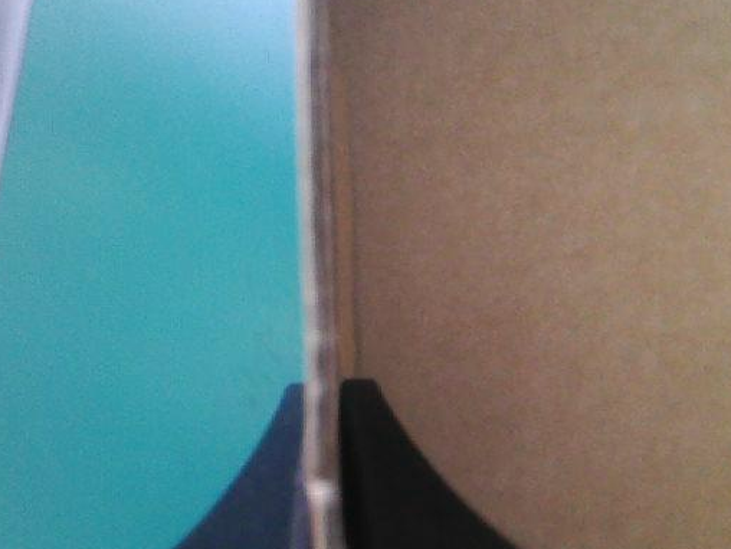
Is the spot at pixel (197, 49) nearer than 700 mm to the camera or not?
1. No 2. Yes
2
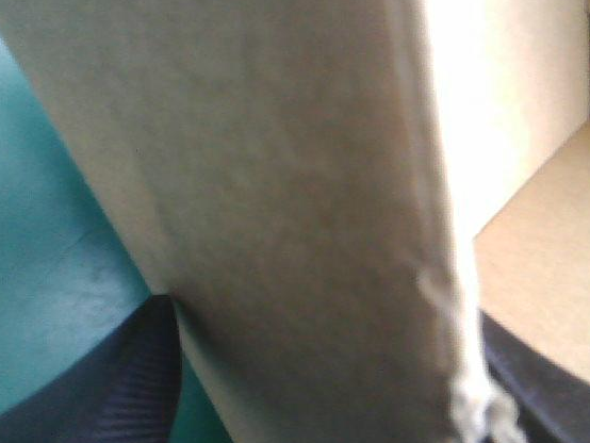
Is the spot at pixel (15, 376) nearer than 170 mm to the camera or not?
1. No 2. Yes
1
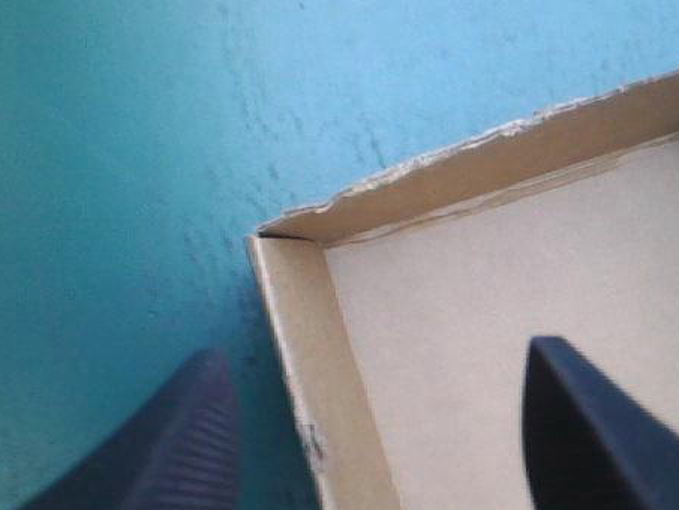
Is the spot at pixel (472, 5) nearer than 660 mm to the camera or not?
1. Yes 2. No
1
